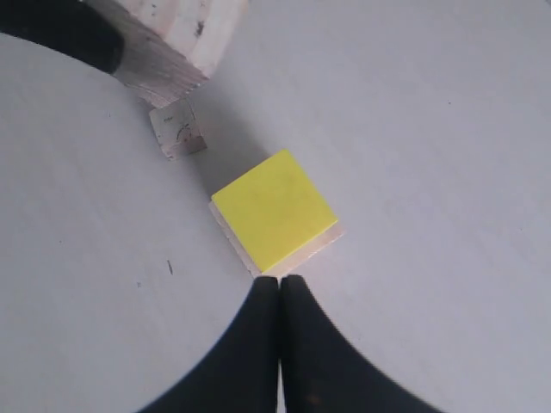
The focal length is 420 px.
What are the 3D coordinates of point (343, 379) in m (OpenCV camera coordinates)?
(0.011, 0.031, 0.069)

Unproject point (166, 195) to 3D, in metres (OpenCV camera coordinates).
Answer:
(-0.107, 0.006, 0.421)

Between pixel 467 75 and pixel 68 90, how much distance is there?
1.361 feet

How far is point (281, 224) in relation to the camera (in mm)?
273

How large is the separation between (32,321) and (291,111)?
0.318 metres

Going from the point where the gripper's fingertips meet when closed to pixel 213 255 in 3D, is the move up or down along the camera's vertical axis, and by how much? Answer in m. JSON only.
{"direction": "down", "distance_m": 0.029}

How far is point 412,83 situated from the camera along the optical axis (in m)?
0.443

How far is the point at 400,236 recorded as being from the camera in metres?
0.411

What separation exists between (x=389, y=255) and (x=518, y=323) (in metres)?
0.131

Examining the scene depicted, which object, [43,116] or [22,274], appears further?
[43,116]

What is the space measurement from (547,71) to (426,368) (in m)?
0.329

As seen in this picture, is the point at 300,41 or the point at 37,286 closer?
the point at 37,286

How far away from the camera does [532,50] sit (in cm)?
45.5

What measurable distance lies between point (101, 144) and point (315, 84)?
0.745 feet

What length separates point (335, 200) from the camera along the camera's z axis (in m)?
0.419

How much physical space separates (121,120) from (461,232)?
0.356 m

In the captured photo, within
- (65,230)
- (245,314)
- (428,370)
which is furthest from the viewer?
(65,230)

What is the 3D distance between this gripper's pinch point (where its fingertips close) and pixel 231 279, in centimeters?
29.2

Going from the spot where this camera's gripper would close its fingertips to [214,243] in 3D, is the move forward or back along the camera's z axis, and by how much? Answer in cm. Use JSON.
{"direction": "forward", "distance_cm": 29.1}

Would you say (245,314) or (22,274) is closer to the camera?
(245,314)

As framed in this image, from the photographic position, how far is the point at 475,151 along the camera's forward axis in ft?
1.407

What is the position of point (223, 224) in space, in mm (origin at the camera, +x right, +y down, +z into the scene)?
(-40, 26, 329)

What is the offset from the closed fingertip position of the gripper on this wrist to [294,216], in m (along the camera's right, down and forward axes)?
(0.011, -0.017, 0.154)

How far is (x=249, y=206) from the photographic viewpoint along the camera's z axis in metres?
0.275

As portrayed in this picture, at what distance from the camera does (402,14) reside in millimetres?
460

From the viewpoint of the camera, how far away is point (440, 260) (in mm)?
407

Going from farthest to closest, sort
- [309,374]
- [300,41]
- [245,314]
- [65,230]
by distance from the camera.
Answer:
[300,41] > [65,230] > [245,314] > [309,374]
